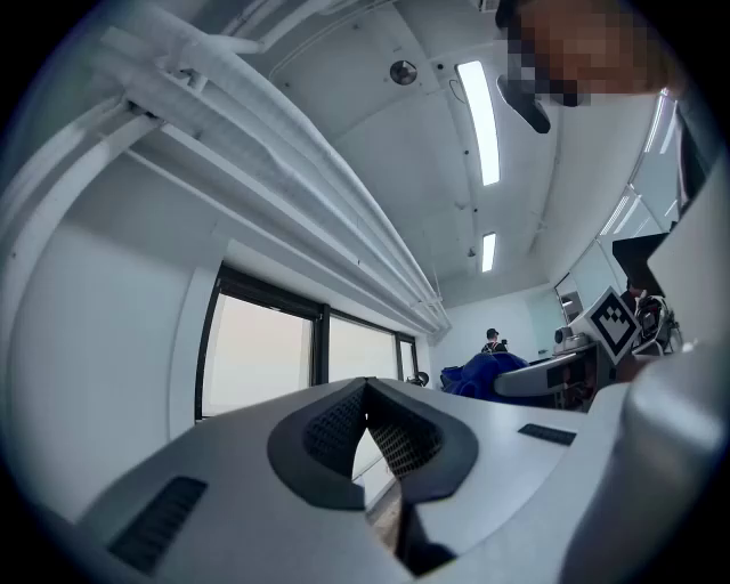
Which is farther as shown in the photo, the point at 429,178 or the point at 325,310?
the point at 429,178

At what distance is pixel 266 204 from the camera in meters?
0.790

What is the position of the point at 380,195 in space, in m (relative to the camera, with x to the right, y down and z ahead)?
(0.194, -1.318, 2.126)

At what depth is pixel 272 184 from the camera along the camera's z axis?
61.8 centimetres

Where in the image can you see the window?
[323,343]

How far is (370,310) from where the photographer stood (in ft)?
5.645

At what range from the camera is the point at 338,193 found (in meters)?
0.790

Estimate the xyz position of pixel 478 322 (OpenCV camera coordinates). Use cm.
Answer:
(267.9, 68.5, 365.1)

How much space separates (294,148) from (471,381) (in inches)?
33.56

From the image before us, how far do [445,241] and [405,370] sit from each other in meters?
2.455

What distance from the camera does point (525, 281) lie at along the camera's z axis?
334.9 centimetres

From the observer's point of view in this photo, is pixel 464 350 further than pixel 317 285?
Yes

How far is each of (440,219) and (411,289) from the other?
1.492 m

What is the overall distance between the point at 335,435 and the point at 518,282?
5.072 metres

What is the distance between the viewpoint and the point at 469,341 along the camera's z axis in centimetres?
360.7

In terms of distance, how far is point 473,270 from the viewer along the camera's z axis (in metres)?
3.858

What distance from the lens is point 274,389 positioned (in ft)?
3.344

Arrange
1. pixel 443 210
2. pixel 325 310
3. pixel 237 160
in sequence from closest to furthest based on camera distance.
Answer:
pixel 237 160
pixel 325 310
pixel 443 210
